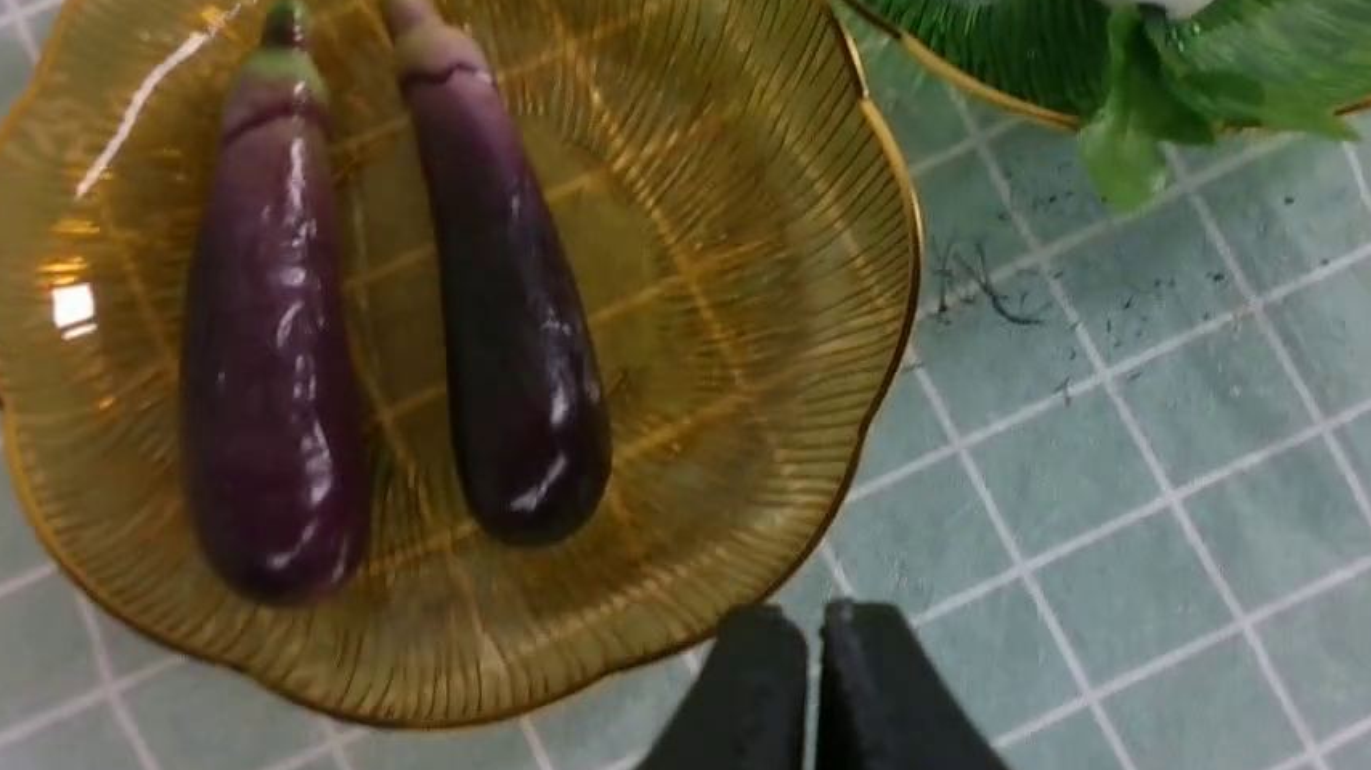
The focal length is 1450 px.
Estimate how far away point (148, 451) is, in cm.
40.1
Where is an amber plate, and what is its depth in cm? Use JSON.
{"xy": [647, 15], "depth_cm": 42.9}
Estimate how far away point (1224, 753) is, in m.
0.398
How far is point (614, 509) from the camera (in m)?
0.407
